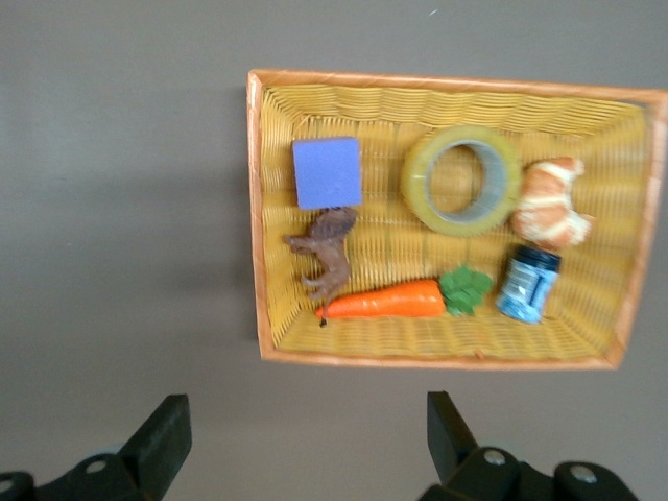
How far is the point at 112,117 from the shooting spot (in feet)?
1.348

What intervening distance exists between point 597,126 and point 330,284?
31.4 cm

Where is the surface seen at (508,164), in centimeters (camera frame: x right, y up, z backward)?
(16.7, 8.5, -39.0)

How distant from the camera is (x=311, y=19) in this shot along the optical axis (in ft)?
1.298

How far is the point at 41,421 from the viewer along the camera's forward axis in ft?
1.552

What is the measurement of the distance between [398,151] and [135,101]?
0.275m

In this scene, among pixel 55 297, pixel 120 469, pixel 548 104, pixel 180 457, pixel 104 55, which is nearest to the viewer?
pixel 120 469

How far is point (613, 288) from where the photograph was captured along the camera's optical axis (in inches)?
16.51

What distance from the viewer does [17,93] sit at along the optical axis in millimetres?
405

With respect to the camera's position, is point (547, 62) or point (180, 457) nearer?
point (180, 457)

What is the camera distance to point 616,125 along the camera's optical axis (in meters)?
0.390

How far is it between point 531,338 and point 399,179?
230mm

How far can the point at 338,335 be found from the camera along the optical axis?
17.06 inches

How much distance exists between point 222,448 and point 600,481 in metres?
0.478

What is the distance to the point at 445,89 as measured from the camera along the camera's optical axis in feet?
1.164

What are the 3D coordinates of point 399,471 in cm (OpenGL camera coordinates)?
(7.7, -27.1, -49.7)

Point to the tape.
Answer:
(414, 186)

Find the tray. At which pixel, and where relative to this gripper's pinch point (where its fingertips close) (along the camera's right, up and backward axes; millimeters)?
[416, 361], offset (93, -52, -249)

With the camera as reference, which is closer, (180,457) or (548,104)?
(180,457)
